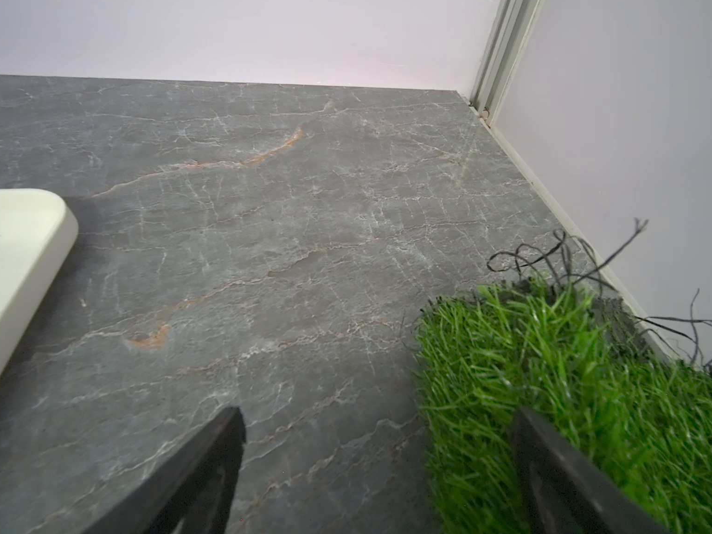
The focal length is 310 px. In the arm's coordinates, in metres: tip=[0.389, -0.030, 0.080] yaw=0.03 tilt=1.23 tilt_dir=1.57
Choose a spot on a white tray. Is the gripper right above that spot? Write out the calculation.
White tray: pixel (6, 272)
Spot straight below the gripper: (362, 476)
Gap right in the picture ≈ -0.204 m
Gap up in the picture ≈ 0.081 m
Picture right, in the arm's axes = (cos(yaw), sin(yaw)) = (cos(0.03), sin(0.03)) = (1.000, 0.030)
Picture up, in the arm's axes = (-sin(yaw), cos(yaw)) = (-0.030, 1.000)
Move = gap right × picture right + gap up × picture up = -0.204 × (1.000, 0.030) + 0.081 × (-0.030, 1.000) = (-0.206, 0.075) m
Goal = tip + move = (0.389, -0.030) + (-0.206, 0.075) = (0.183, 0.045) m
Distance to move = √((-0.206)² + 0.075²) = 0.219 m
Lined up (within 0.02 m)? 0.219 ≥ 0.02, so no
